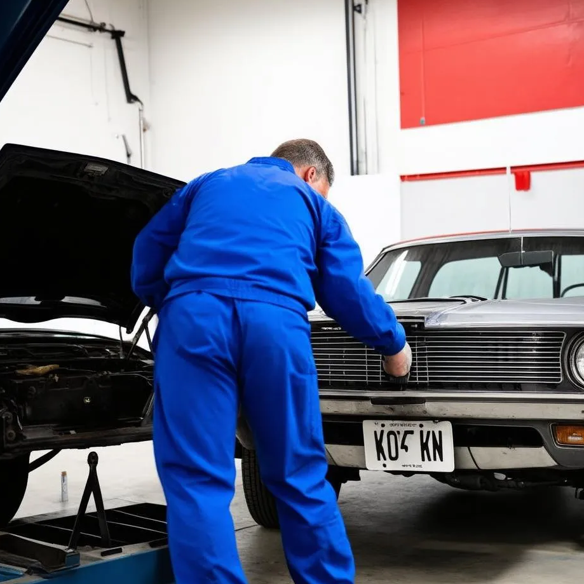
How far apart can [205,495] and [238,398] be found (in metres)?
0.33

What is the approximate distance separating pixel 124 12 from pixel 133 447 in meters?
7.29

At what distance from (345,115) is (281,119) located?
0.97 m

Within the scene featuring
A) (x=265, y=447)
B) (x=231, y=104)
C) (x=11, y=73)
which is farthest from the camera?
(x=231, y=104)

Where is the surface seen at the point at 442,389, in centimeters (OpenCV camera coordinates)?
(60, 39, 352)

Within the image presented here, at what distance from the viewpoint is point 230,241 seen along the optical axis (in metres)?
2.75

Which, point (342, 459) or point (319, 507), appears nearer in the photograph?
point (319, 507)

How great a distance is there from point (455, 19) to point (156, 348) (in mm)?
7782

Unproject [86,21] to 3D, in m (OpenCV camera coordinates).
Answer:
(-2.73, -3.60, 11.83)

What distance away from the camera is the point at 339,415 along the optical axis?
3.68 metres

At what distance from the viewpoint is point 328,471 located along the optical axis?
4.08 m

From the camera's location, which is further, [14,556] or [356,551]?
[356,551]

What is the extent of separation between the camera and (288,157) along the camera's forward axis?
10.4 feet

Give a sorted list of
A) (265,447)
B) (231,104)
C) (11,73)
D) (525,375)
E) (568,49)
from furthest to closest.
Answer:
(231,104) > (568,49) > (525,375) > (265,447) > (11,73)

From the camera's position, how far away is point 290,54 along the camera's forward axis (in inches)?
432

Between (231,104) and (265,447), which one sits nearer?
(265,447)

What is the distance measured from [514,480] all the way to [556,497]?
1.59 m

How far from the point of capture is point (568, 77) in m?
8.92

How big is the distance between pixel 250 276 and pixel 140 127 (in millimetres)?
10197

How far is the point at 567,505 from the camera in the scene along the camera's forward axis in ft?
15.7

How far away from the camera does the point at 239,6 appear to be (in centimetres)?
1149

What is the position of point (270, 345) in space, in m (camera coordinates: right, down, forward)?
(-0.06, 0.16, 2.65)

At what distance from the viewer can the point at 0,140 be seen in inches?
423
